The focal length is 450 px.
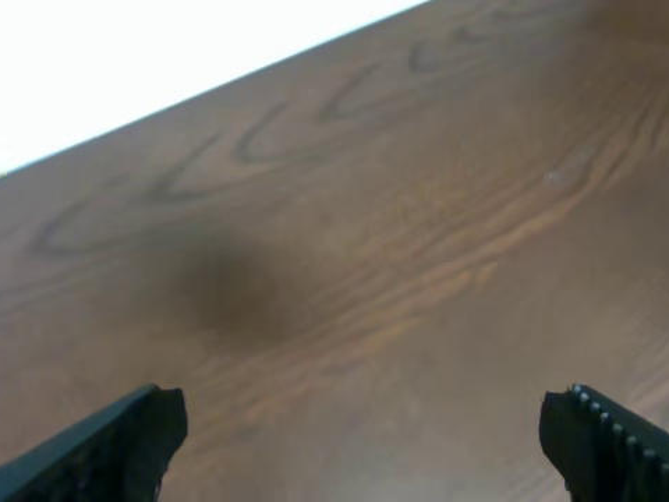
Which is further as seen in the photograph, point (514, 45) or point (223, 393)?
point (514, 45)

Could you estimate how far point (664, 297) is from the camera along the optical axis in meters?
0.410

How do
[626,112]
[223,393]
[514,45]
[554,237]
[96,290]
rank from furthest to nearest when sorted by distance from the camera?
1. [514,45]
2. [626,112]
3. [554,237]
4. [96,290]
5. [223,393]

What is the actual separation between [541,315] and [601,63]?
0.381 m

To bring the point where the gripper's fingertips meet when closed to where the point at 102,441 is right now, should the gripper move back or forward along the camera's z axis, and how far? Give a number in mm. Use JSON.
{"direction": "back", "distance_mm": 19}

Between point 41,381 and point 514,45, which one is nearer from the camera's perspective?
point 41,381

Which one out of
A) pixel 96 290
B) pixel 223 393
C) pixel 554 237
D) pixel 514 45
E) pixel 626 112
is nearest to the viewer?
pixel 223 393

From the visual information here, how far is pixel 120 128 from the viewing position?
1.641 ft

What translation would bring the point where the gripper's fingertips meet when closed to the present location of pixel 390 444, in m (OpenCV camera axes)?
(0.039, 0.118, 0.257)

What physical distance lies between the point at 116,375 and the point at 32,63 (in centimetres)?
27.9

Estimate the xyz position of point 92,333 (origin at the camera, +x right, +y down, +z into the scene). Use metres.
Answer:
(-0.202, 0.070, 0.394)

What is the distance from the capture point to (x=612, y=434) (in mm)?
75

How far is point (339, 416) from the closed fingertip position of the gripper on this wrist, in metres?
0.284

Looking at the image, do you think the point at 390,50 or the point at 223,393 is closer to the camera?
the point at 223,393

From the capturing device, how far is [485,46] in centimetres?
57.5

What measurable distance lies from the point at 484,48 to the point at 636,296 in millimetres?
360

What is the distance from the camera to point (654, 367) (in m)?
0.378

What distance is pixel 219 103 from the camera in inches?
20.43

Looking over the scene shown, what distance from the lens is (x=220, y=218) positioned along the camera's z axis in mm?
448

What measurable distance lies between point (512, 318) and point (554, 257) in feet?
0.272

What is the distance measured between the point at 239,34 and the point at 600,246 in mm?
439

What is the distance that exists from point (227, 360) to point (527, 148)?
38.4 centimetres

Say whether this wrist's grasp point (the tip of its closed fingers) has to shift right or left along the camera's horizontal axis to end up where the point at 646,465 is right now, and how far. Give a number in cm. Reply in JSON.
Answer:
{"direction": "right", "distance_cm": 4.2}

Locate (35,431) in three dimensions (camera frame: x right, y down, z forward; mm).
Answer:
(-226, 137, 358)

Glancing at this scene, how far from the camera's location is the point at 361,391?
0.371 meters

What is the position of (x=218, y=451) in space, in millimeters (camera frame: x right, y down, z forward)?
(-88, 152, 350)

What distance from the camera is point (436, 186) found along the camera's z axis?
468mm
